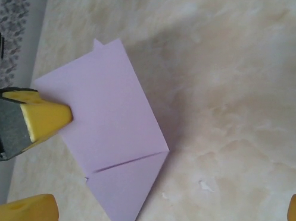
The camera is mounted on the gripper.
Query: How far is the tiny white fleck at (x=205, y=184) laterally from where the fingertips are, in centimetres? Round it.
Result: About 3 centimetres to the right, I think.
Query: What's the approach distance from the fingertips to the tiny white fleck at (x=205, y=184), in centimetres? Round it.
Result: Close to 9 centimetres.
